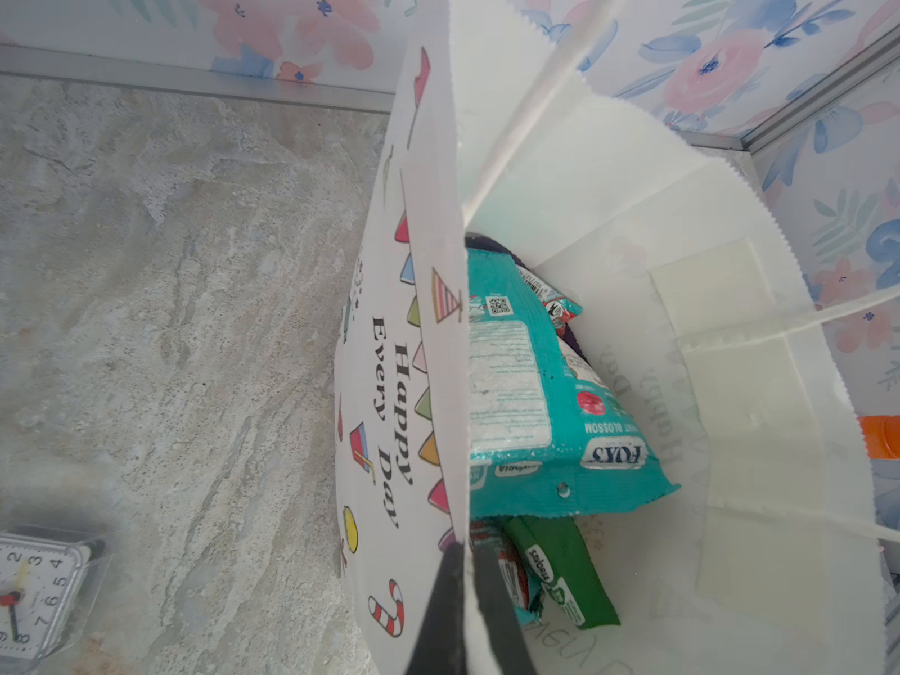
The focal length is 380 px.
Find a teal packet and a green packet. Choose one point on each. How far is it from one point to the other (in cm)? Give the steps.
Teal packet: at (560, 453), depth ≈ 16.4 cm
Green packet: at (549, 542), depth ≈ 18.2 cm
Difference in the image plane ≈ 4.5 cm
Depth difference = 18.2 - 16.4 = 1.8 cm
Distance = √(difference in the image plane² + depth difference²) = √(4.5² + 1.8²) = 4.8 cm
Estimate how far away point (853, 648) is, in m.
0.13
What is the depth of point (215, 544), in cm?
26.9
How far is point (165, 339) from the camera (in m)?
0.28
